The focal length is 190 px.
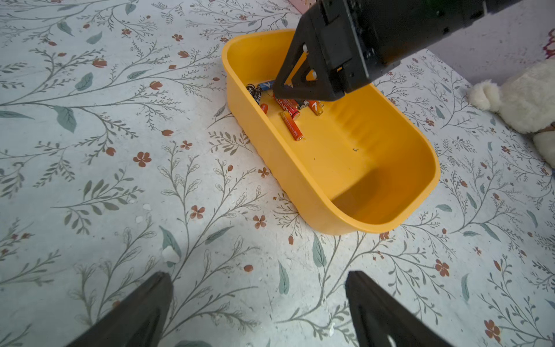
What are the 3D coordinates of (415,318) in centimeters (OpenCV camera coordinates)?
(4.8, 4.3, 6.1)

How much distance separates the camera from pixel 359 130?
25.8 centimetres

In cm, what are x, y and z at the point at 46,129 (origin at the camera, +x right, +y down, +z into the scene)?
(-21.4, -3.9, 19.1)

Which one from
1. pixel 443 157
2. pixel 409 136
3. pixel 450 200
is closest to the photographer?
pixel 409 136

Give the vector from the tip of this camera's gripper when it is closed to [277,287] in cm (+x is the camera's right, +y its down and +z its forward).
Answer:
(1.2, 4.6, 7.8)

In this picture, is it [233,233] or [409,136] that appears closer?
[233,233]

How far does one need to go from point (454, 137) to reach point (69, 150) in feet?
1.782

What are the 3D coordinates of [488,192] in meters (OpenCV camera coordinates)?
(0.344, 0.030, 0.297)

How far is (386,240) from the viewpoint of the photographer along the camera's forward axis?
0.218 metres

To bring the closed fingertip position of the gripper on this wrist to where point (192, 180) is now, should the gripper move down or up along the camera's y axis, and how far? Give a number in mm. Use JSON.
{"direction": "up", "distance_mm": 42}

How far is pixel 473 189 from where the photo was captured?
0.956 ft

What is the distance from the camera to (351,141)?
268 millimetres

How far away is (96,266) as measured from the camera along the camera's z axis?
150 mm

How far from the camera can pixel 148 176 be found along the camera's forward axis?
192mm

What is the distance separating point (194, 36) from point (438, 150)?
42.5 centimetres

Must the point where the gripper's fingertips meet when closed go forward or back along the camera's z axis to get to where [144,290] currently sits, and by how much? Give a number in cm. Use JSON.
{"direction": "back", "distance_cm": 2.3}

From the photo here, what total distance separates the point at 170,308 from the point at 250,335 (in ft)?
0.365

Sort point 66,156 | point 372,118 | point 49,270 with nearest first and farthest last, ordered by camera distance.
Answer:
point 49,270 → point 66,156 → point 372,118

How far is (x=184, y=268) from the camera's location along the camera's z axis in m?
0.163

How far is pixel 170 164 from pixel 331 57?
0.174 meters

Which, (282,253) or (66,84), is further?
(66,84)

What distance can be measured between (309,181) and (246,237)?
81 millimetres

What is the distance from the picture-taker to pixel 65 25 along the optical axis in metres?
0.258

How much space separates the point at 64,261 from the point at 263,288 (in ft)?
0.511

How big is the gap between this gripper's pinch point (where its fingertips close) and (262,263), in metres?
0.089

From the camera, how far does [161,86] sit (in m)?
0.248

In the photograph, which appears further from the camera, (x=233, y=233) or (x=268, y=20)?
(x=268, y=20)
